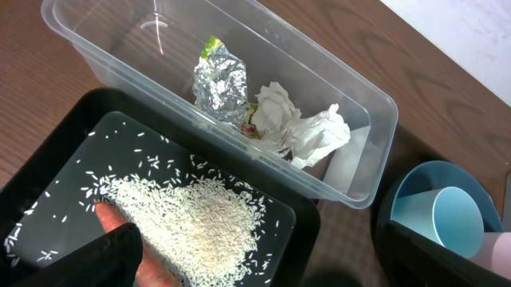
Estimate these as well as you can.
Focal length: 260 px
sideways offset of the black tray at column 48, row 171 from fingertips	Left: 19.3 centimeters
the light-blue cup at column 447, row 220 forward separation from the fingertips along the tool axis	17.1 centimeters
L/R offset from the gripper to the light-blue cup at column 447, row 220	Right: 23.3 centimeters
